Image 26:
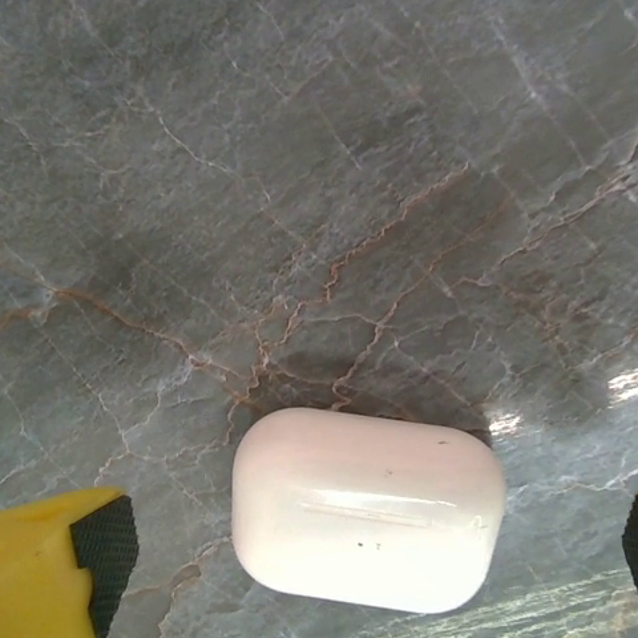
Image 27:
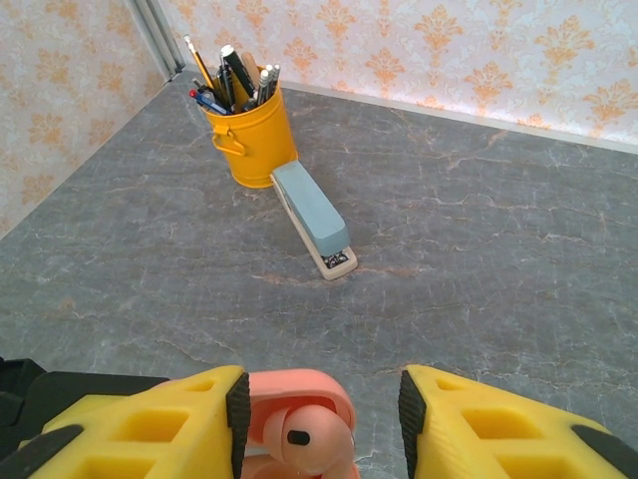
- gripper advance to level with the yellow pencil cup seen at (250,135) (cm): 36.9
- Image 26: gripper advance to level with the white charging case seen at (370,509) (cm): 1.1
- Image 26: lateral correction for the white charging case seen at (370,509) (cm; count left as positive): +0.2
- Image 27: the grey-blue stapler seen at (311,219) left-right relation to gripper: left
